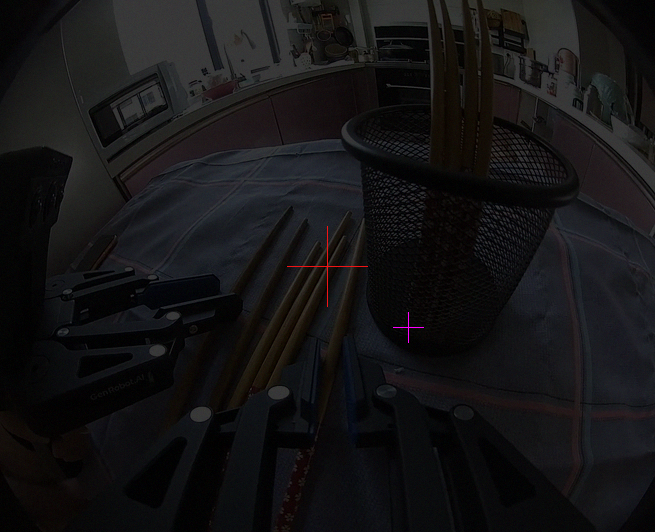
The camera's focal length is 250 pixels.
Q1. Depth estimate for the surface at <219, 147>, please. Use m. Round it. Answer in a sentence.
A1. The camera is 0.72 metres from the surface at <219, 147>.

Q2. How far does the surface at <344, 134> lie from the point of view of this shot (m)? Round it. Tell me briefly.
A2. Somewhere near 0.07 metres.

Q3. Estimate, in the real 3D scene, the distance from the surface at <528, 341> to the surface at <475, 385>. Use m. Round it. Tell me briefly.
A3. Looks like 0.04 metres.

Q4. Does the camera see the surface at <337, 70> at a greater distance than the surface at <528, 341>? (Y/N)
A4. Y.

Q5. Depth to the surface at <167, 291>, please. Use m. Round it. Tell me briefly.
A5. Roughly 0.13 metres.

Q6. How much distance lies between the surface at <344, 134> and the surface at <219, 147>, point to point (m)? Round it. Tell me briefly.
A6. Close to 0.86 metres.

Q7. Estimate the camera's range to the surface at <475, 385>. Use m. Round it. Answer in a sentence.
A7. It's about 0.10 metres away.

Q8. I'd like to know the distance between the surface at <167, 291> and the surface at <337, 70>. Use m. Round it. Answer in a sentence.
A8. They're about 1.80 metres apart.

